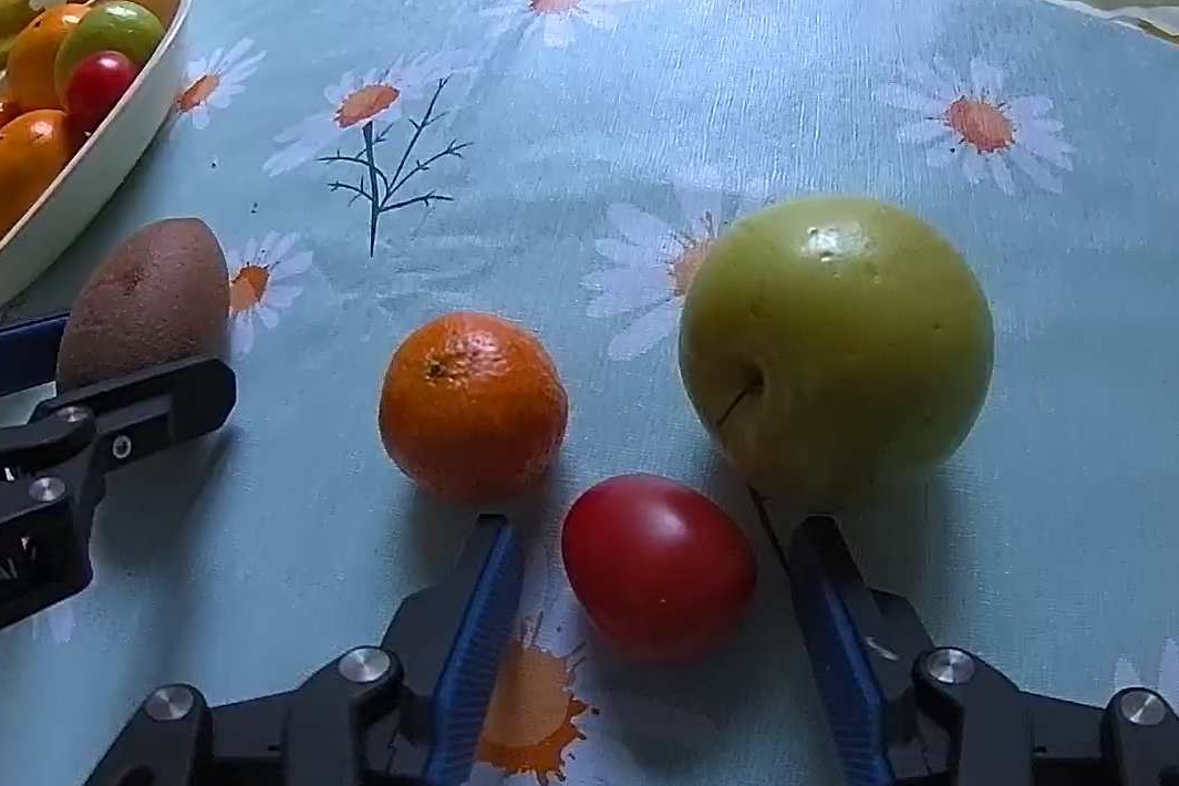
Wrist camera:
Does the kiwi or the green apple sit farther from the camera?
kiwi
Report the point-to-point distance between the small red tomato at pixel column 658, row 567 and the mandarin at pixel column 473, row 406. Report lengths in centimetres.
4.1
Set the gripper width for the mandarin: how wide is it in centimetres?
3.5
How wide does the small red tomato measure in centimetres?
2.9
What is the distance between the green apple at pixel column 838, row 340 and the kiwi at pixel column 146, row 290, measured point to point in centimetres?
14.9
